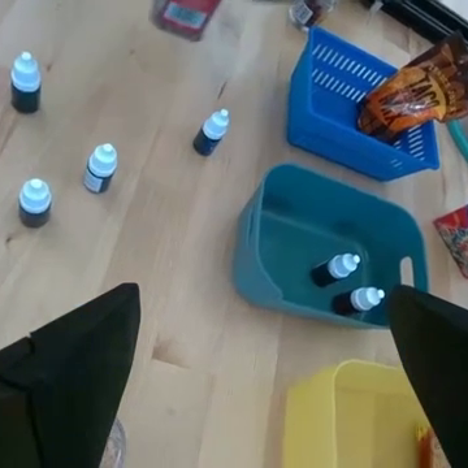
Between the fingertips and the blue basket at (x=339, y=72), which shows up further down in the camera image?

The fingertips are further down in the camera image.

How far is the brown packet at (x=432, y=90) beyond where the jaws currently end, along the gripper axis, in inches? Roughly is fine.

Estimated 13 in.

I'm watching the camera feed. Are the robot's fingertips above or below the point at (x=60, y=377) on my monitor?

The robot's fingertips appear above the point at (x=60, y=377) in the image.

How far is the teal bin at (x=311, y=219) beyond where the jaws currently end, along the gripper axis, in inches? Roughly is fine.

Estimated 10 in.

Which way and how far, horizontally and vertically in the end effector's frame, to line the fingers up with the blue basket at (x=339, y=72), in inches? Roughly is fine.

The alignment correction needed for the blue basket at (x=339, y=72) in gripper coordinates is 4 in to the right and 2 in up.

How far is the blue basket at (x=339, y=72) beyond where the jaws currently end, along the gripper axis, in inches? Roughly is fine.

Estimated 15 in.

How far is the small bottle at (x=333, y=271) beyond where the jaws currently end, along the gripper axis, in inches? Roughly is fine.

Estimated 8 in.

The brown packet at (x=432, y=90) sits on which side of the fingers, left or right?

Right, no doubt.

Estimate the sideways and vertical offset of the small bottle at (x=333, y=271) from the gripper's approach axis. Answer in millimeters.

It's 72 mm to the right and 92 mm down in the gripper's frame.

